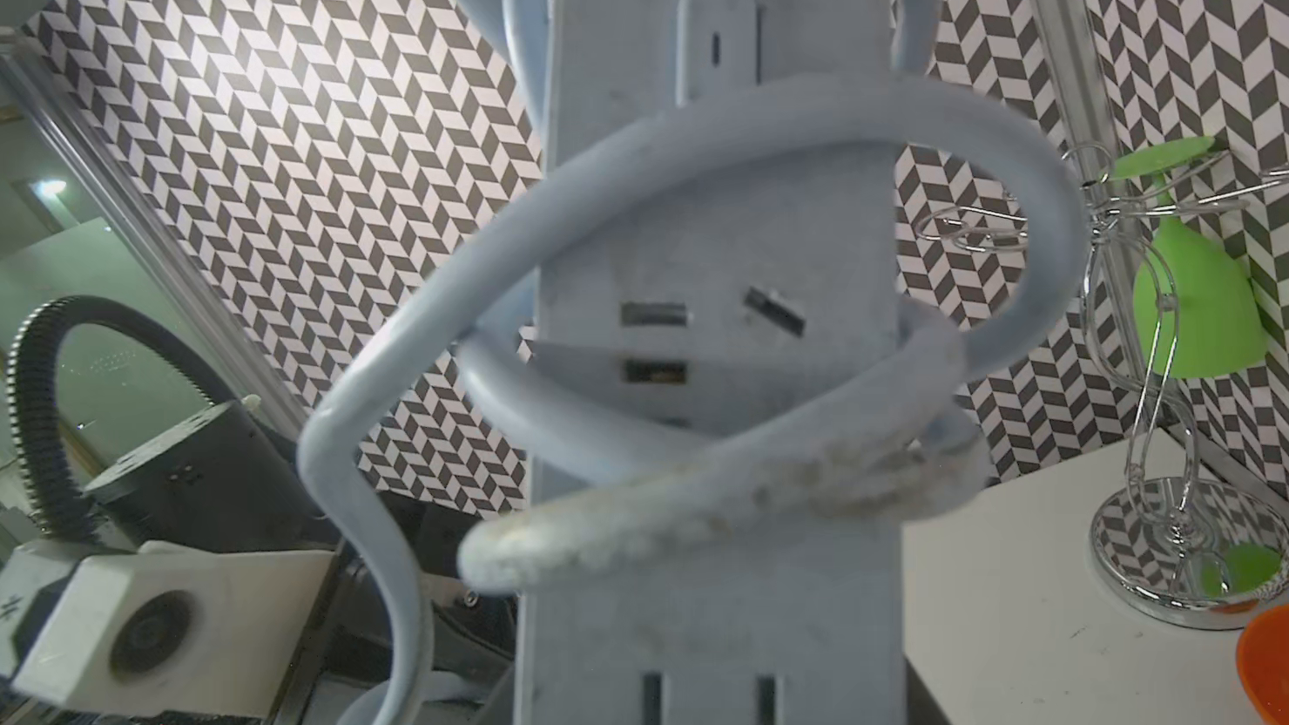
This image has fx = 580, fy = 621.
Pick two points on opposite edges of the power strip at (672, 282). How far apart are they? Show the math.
Physical size ≈ 8.8 cm
Opposite edges: (445, 263), (1059, 316)
Apparent size = √((1059 - 445)² + (316 - 263)²) = 616 px
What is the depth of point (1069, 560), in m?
0.550
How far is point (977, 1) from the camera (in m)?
0.541
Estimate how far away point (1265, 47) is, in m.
0.355
